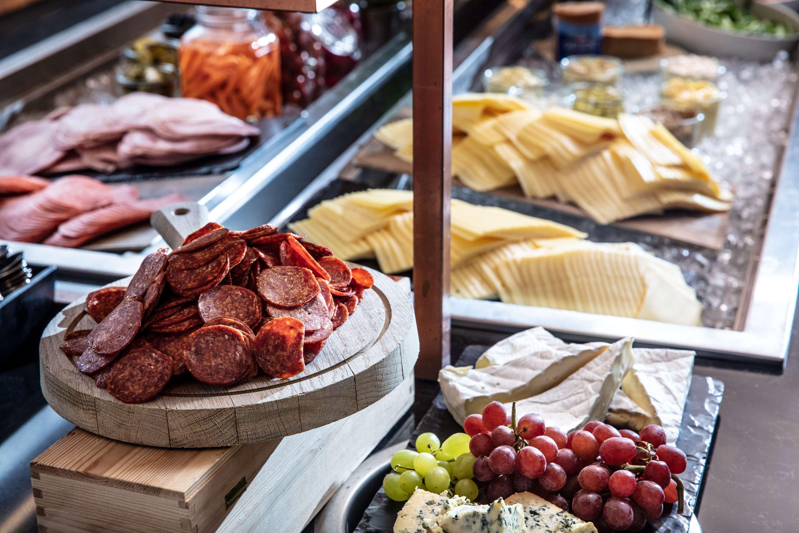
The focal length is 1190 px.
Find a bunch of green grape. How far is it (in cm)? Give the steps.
Location: (432, 468)
Edges: (383, 479), (474, 459)
Apparent size = sqrt((474 - 383)**2 + (479 - 459)**2) = 93 px
True size ~ 6.7 cm
Depth = focal length * true size / apparent size = 1190 * 6.7 / 93 = 85.7 cm
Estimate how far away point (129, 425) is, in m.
0.771
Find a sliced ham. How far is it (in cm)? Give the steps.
Location: (107, 220)
Edges: (45, 242), (180, 196)
Apparent size = sqrt((180 - 45)**2 + (242 - 196)**2) = 143 px
True size ~ 15.6 cm
Depth = focal length * true size / apparent size = 1190 * 15.6 / 143 = 129.8 cm
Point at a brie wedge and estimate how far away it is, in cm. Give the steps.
Location: (582, 390)
Edges: (517, 417), (634, 355)
Apparent size = sqrt((634 - 517)**2 + (417 - 355)**2) = 132 px
True size ~ 10.1 cm
Depth = focal length * true size / apparent size = 1190 * 10.1 / 132 = 91.1 cm
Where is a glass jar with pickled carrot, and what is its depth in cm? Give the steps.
Location: (232, 62)
Edges: (196, 8), (269, 116)
Apparent size = sqrt((269 - 196)**2 + (116 - 8)**2) = 130 px
True size ~ 16.8 cm
Depth = focal length * true size / apparent size = 1190 * 16.8 / 130 = 153.8 cm
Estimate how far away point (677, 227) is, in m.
1.372
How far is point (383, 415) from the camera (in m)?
0.954
